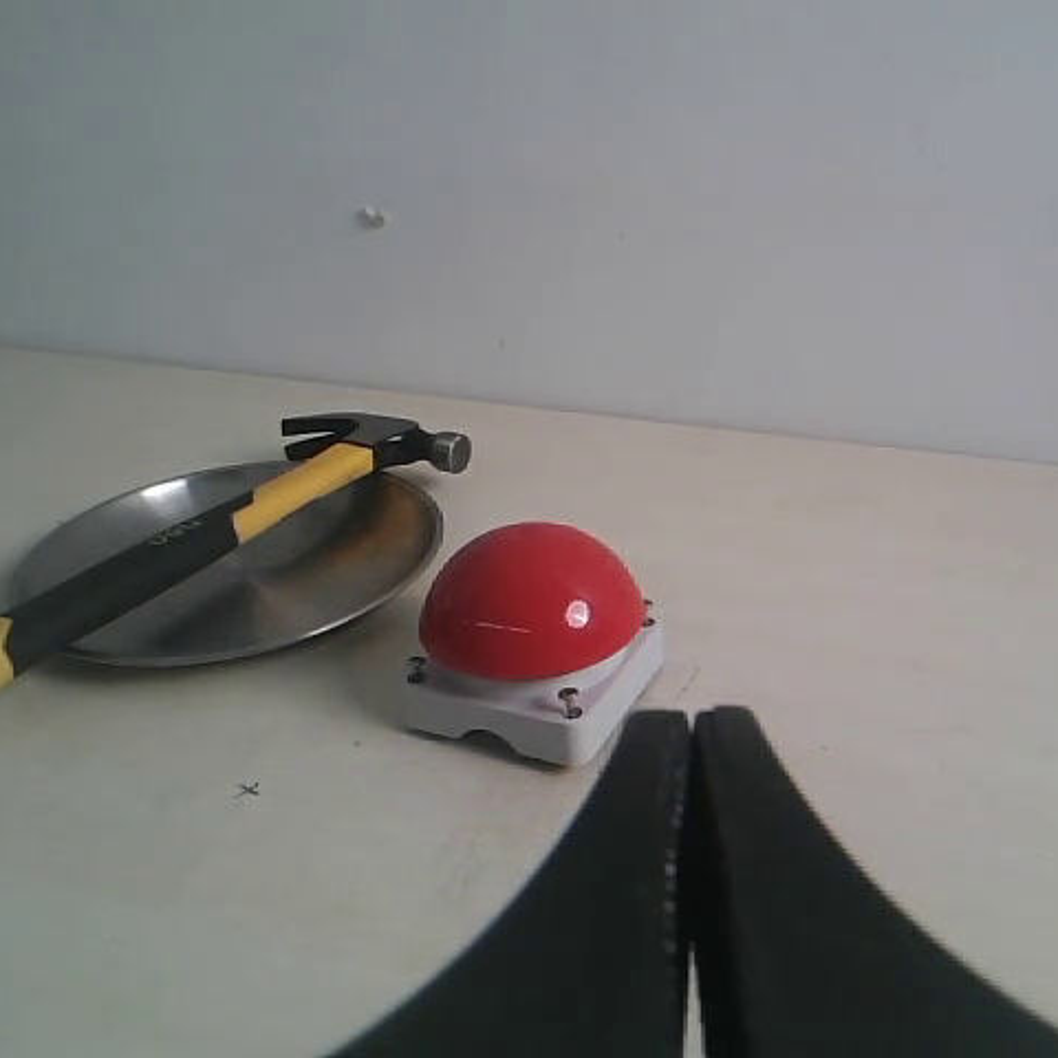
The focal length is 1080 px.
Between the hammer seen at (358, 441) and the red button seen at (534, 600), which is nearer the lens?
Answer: That would be the red button.
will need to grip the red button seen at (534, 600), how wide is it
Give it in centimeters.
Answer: I'd put it at 8.8 centimeters.
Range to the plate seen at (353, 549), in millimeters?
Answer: Close to 590 millimeters.
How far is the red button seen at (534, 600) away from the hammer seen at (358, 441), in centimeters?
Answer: Best guess: 23.5 centimeters.
